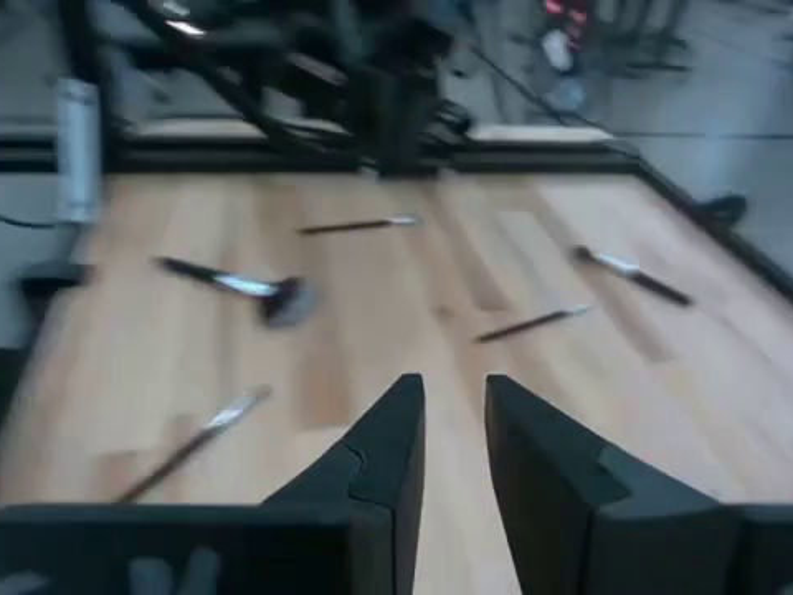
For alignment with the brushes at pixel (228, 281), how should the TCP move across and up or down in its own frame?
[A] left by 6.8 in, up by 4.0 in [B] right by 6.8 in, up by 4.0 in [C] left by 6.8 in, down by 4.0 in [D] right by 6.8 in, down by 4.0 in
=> C
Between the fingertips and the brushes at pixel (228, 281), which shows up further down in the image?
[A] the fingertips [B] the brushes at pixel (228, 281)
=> A
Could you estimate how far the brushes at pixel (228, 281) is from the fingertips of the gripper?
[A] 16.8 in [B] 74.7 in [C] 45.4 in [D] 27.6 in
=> A
